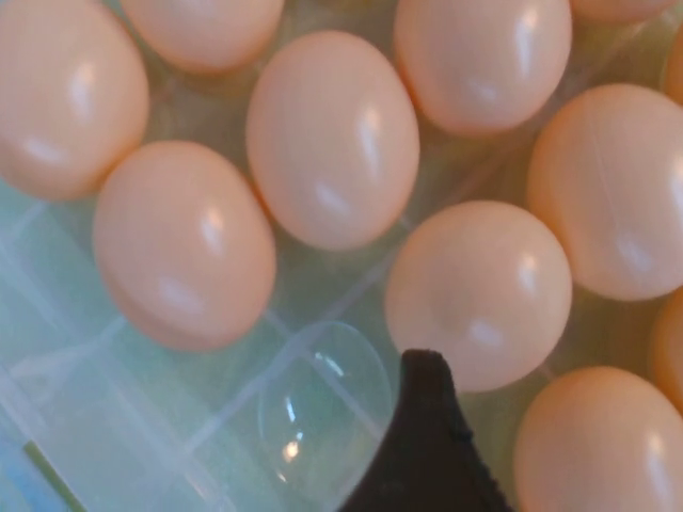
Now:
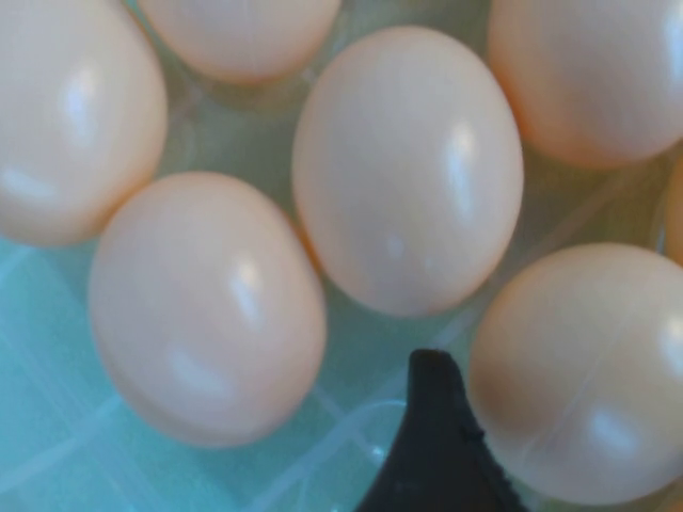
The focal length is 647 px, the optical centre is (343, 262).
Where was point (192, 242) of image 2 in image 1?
[172, 194]
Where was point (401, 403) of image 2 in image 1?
[340, 328]
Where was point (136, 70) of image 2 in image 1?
[124, 64]
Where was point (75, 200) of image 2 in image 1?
[79, 164]
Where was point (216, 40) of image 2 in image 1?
[186, 40]
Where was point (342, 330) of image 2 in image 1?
[292, 271]
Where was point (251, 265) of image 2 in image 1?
[217, 211]
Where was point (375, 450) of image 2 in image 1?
[320, 366]
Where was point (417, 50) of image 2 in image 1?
[337, 49]
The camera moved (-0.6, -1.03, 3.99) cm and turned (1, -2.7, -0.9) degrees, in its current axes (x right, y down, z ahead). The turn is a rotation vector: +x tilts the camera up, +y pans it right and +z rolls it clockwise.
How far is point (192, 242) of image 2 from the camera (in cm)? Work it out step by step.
Match in image 1: (172, 194)
Lens distortion: small
With the camera's turn undone = (172, 194) rotated by (-1, 2.7, 0.9) degrees = (205, 204)
Parallax in y = 204 − 242 = -38 px
Pixels from centre = 204 − 262 = -58 px
Depth = (focal length × move down − pixels from centre × move ahead) ÷ parallax = (647 × (-1.03) − (-58) × 3.99) ÷ (-38) = (-666.41 − (-231.42)) ÷ (-38) = -434.99 ÷ (-38) = 11.4 cm
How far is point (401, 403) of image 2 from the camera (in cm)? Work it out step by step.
Match in image 1: (340, 328)
Lens distortion: small
With the camera's turn undone = (340, 328) rotated by (-1, 2.7, 0.9) degrees = (369, 340)
Parallax in y = 340 − 403 = -63 px
Pixels from centre = 340 − 262 = 78 px
Depth = (focal length × move down − pixels from centre × move ahead) ÷ parallax = (647 × (-1.03) − 78 × 3.99) ÷ (-63) = (-666.41 − 311.22) ÷ (-63) = -977.63 ÷ (-63) = 15.5 cm
